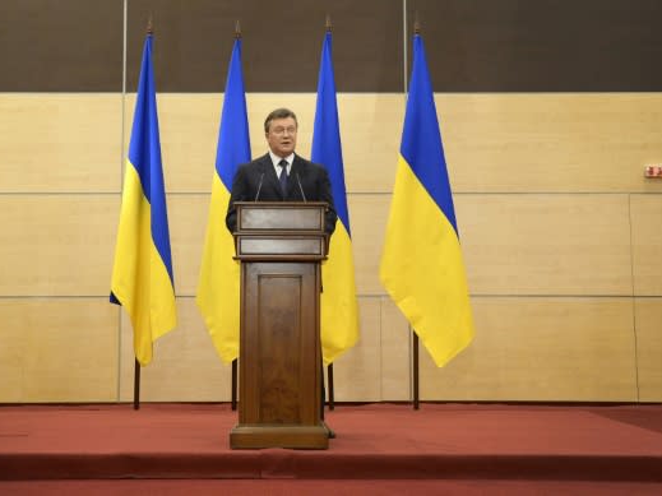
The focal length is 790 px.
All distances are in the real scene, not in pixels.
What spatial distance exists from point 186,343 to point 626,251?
9.78ft

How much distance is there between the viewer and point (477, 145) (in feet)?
17.7

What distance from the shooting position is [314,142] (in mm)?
4842

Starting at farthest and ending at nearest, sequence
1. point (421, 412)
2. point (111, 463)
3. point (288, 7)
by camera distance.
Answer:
point (288, 7)
point (421, 412)
point (111, 463)

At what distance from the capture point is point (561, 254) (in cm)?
535

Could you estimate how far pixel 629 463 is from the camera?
9.51 feet

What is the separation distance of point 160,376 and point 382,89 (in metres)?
2.44

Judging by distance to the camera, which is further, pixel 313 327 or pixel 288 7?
pixel 288 7

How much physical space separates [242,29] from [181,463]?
3.43 meters

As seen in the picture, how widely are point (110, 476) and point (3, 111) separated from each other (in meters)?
3.31

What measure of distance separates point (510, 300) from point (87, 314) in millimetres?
2811

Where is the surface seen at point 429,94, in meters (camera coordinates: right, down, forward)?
(0.59, -0.93, 4.84)

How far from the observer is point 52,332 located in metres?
5.10

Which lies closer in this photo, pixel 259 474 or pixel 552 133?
pixel 259 474

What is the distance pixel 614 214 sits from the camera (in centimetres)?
540

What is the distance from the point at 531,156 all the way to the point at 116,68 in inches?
113

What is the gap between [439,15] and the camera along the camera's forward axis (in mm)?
5448

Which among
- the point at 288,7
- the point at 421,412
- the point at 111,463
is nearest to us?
the point at 111,463

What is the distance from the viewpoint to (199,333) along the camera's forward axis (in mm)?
5184

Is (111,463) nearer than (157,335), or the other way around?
(111,463)

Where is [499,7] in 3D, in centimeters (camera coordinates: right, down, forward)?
(115, -165, 550)

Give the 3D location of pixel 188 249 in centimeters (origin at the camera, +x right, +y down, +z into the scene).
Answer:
(-96, 1, 522)

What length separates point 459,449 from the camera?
2989mm
